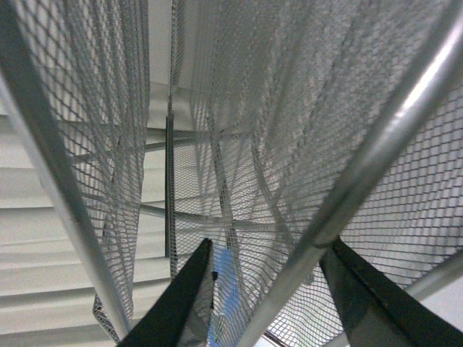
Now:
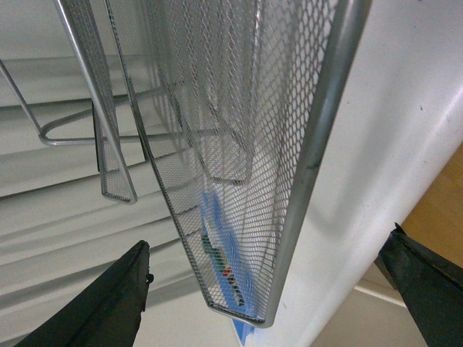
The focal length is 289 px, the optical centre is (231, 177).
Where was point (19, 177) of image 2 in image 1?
[16, 192]
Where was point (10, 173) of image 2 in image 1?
[7, 186]
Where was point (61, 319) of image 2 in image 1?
on the gripper
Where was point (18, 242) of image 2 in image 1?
[0, 253]
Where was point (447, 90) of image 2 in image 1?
out of view
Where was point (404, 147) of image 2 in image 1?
out of view
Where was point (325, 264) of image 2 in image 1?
out of view
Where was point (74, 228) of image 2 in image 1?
[66, 250]
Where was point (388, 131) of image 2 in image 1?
out of view
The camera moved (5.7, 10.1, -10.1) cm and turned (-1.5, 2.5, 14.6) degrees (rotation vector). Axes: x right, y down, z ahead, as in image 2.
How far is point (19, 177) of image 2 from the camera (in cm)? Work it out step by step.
Same point in image 1: (16, 192)
Lens distortion: small
With the camera's turn undone = (16, 192) rotated by (1.5, -2.5, -14.6) degrees = (7, 242)
Parallax in y = 242 - 177 = 65 px
Pixels from centre = 242 - 177 = 65 px
Depth = (focal length * move down - pixels from centre * move ahead) / parallax = (289 * 10.1 - 65 * (-10.1)) / 65 = (2918.9 - (-656.5)) / 65 = 3575.4 / 65 = 55.0 cm
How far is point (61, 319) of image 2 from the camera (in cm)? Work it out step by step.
Same point in image 1: it moves with the camera, so can't triangulate
Depth: about 6.8 cm
